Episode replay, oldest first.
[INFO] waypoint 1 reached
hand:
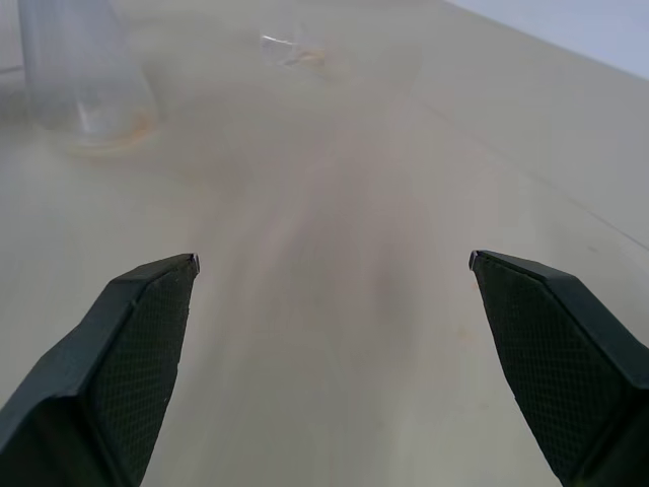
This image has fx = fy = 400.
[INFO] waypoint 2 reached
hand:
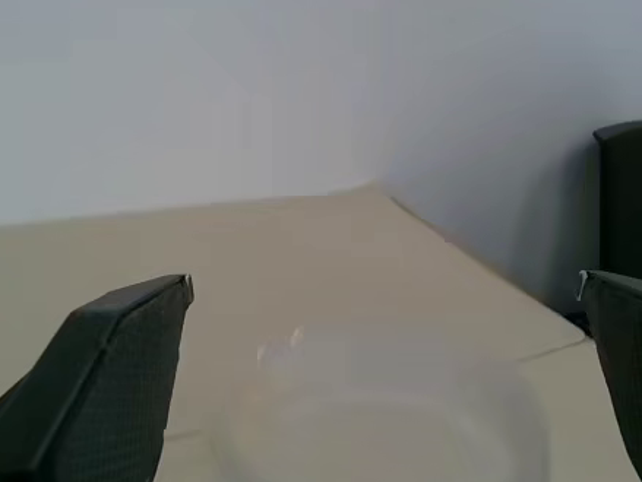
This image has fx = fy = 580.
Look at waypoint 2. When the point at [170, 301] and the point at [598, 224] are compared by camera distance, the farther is the point at [598, 224].
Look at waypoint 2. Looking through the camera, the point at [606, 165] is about 85 centimetres away.
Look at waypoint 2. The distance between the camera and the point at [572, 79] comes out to 82 centimetres.
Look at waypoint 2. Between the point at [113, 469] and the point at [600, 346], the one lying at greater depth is the point at [600, 346].
